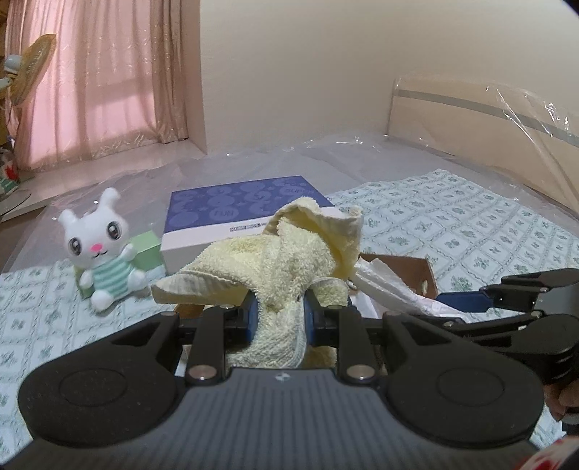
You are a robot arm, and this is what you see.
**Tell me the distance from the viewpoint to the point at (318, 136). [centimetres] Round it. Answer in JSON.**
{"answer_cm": 146}

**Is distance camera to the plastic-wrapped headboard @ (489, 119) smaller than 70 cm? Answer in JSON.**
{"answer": false}

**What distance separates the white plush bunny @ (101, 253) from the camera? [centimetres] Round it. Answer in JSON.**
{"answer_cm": 36}

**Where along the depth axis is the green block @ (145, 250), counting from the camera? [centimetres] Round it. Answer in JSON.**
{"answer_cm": 46}

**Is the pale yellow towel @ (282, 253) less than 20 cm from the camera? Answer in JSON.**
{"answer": true}

